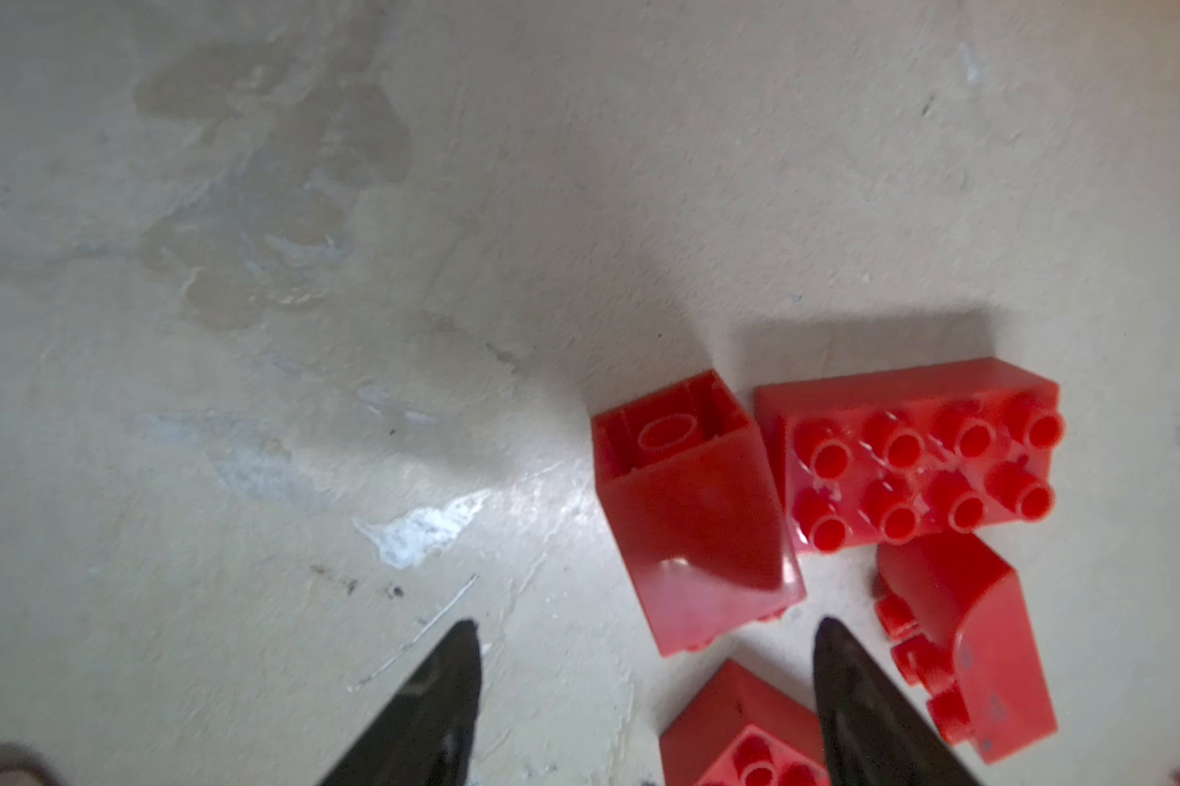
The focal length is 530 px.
Planning a pinch grasp on the sloped red brick near [697, 529]: how wide is it? Reply in plain English. To grasp the sloped red brick near [697, 529], the gripper must open about 1.2 inches.
